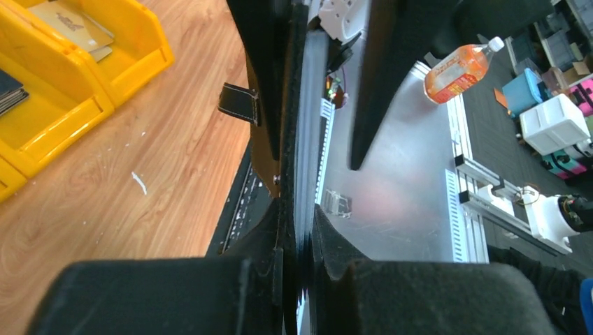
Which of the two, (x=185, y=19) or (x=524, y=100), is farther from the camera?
(x=524, y=100)

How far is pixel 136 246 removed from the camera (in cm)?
35.0

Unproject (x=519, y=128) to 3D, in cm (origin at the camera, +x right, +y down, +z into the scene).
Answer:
(254.8, -49.0, 349.0)

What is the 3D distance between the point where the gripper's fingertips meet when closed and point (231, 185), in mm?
312

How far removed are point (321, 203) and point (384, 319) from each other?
1.578 ft

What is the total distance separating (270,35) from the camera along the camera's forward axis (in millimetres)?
80

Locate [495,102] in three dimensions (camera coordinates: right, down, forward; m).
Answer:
(2.238, -0.792, 3.458)

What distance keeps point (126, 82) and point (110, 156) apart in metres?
0.096

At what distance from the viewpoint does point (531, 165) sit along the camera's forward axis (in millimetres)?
3242

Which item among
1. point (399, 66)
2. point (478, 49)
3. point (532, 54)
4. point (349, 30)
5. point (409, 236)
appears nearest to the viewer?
point (399, 66)

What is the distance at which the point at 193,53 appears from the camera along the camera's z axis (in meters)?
0.502

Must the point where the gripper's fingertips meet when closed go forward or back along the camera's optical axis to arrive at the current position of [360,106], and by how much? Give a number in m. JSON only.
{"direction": "back", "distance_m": 0.045}

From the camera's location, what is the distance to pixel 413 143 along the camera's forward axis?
0.727 meters

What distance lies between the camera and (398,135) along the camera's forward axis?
707mm

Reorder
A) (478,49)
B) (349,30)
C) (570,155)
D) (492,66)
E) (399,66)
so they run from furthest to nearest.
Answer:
(492,66)
(570,155)
(478,49)
(349,30)
(399,66)

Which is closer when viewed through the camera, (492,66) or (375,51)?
(375,51)

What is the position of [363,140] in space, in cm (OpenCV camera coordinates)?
(2.1, -1.0, 10.6)

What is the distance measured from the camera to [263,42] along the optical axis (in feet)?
0.267

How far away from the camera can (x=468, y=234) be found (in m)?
0.691

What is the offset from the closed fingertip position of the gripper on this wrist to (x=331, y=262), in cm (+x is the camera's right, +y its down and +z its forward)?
(0.8, 0.5, -7.3)

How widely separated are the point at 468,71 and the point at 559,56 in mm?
4422

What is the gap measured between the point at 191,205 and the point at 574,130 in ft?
12.797

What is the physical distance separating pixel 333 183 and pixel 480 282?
513mm

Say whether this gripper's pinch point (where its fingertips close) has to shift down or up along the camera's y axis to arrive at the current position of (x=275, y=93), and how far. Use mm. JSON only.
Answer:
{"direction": "up", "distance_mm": 43}

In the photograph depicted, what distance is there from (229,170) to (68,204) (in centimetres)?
19.5

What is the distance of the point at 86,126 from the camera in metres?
0.346

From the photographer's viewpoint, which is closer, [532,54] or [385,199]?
[385,199]
